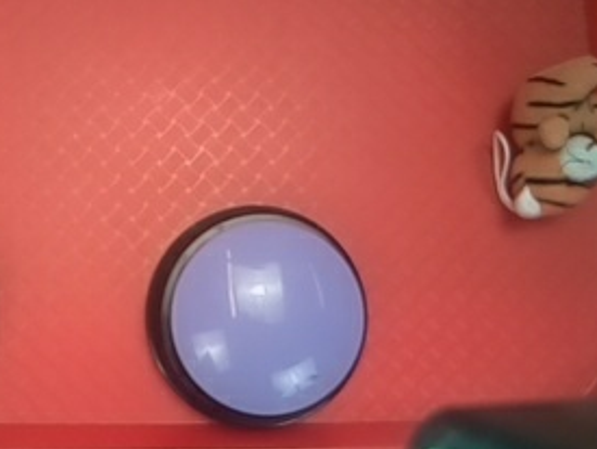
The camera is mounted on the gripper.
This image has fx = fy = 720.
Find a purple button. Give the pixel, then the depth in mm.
(259, 315), 256 mm
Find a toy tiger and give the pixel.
(561, 137)
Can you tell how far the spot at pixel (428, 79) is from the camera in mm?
320
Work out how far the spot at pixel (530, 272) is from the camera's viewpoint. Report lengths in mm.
319
